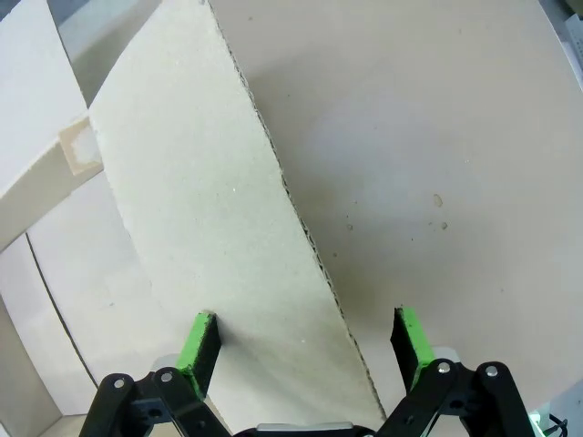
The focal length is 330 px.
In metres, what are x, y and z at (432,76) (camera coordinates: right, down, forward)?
(0.119, -0.127, 0.245)

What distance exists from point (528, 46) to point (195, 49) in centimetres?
31.2

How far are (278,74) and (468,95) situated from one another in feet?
0.544

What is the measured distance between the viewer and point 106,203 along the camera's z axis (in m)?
0.288

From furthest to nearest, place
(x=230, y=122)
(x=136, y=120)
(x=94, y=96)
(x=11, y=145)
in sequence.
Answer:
(x=94, y=96), (x=11, y=145), (x=136, y=120), (x=230, y=122)

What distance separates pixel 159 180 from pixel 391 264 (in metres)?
0.199

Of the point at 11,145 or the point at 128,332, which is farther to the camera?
the point at 128,332

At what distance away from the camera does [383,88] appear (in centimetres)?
25.1

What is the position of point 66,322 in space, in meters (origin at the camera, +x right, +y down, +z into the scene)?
(-0.265, 0.114, 0.311)

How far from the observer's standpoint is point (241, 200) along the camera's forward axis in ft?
0.360

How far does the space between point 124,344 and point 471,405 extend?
1.076 ft

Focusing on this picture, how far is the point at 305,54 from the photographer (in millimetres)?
255

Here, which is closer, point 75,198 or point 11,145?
point 11,145

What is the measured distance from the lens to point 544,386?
261 millimetres

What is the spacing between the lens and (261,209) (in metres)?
0.107

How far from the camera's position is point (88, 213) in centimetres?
29.2

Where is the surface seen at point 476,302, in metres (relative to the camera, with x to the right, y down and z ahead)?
(0.166, 0.070, 0.260)

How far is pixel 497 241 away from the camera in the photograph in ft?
0.828

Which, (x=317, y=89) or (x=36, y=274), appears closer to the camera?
(x=317, y=89)

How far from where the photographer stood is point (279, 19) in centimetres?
25.4

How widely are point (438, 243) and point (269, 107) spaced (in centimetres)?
18.2

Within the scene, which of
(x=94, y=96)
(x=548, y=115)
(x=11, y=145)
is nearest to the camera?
(x=11, y=145)

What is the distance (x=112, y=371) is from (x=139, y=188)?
0.280m
